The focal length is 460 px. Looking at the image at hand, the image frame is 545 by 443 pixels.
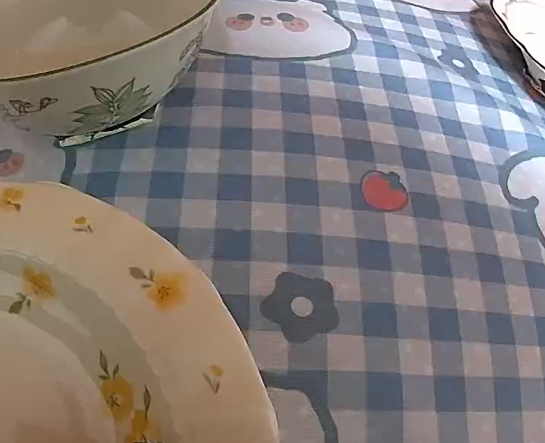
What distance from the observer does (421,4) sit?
0.32m

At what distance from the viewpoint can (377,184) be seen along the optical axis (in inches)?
8.24

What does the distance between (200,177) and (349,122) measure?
3.25 inches

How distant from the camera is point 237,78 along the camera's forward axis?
23.9 cm

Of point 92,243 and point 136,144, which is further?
point 136,144

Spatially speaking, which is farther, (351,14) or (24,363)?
(351,14)

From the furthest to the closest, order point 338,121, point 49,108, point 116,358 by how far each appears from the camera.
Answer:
1. point 338,121
2. point 49,108
3. point 116,358

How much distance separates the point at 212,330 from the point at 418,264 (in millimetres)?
107

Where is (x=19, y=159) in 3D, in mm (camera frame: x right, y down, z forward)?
(-121, -37, 200)

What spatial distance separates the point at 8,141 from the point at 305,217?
0.502ft

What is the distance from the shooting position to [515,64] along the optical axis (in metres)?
0.30

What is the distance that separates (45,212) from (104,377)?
57 millimetres

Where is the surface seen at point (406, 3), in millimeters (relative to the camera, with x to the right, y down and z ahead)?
(104, -174, 316)

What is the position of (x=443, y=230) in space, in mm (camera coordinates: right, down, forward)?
(79, 1, 201)

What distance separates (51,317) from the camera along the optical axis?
130 millimetres

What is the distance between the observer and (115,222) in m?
0.13

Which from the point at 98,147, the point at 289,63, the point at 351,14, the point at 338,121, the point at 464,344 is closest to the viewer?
the point at 464,344

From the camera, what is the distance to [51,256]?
0.13 metres

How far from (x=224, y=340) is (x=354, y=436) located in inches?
2.73

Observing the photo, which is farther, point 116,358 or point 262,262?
point 262,262

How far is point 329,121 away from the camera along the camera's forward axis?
0.23 m

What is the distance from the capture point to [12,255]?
12.7 cm

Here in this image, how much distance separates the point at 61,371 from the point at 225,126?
13.7 cm
